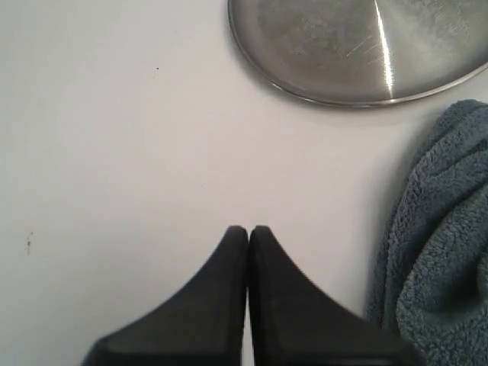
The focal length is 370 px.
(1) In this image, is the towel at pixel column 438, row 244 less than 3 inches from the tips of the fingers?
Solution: No.
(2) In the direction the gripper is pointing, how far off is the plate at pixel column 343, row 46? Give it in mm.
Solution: Estimated 234 millimetres.
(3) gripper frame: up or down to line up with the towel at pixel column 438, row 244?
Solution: The gripper should go down.
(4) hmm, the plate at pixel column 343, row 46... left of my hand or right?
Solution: From what I can see, right.
